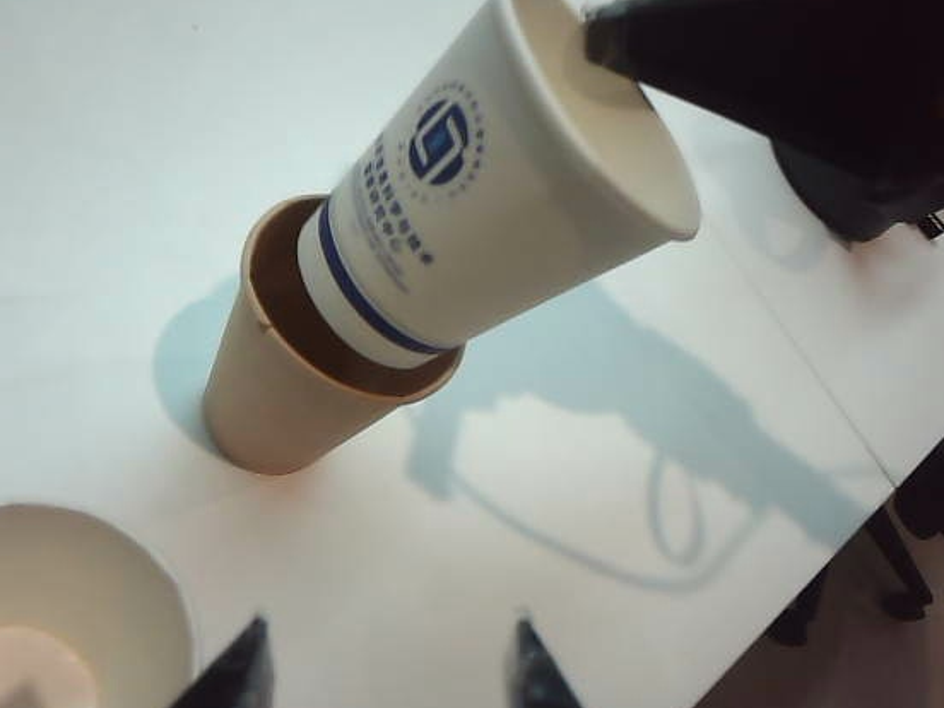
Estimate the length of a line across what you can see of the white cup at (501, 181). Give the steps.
Physical span ≈ 9.9 cm
Opposite edges: (329, 324), (624, 81)
Span in the image = √((624 - 329)² + (324 - 81)²) = 382 px
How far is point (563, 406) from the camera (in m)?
0.396
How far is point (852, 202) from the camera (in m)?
0.618
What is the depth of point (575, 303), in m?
0.439
